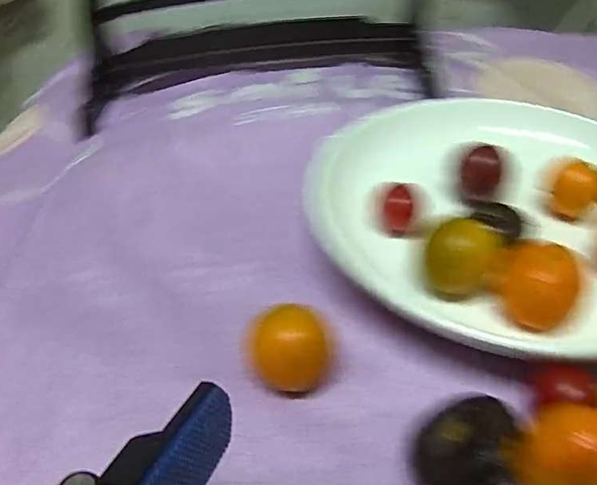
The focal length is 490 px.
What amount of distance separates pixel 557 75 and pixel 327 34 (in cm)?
25.2

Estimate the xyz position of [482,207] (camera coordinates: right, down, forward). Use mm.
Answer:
(100, -19, 254)

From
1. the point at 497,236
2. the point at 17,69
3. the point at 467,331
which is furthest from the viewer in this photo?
the point at 17,69

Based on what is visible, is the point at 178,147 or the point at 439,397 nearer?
the point at 439,397

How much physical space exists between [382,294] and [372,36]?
36.1cm

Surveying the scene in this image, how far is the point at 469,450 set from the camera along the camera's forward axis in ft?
0.483

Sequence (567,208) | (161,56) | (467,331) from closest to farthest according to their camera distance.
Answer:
(467,331) < (567,208) < (161,56)

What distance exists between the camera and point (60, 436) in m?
0.194

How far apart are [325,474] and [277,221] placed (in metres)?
0.164

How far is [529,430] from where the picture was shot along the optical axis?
0.152 meters

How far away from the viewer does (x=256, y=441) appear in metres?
0.190

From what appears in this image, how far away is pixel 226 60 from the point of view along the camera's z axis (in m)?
0.486

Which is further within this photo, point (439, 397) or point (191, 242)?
point (191, 242)

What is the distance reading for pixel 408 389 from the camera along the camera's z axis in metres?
0.203

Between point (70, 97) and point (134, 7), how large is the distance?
5.04 inches

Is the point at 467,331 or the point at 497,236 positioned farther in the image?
the point at 497,236

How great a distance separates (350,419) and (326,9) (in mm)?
1032

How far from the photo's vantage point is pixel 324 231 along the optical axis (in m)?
0.240

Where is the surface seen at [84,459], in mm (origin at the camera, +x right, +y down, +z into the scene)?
(-99, 91, 185)

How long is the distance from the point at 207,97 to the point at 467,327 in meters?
0.365

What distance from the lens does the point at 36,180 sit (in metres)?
0.363

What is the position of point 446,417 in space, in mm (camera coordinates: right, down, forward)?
(52, 64, 164)

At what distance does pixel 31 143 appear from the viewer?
41.9cm
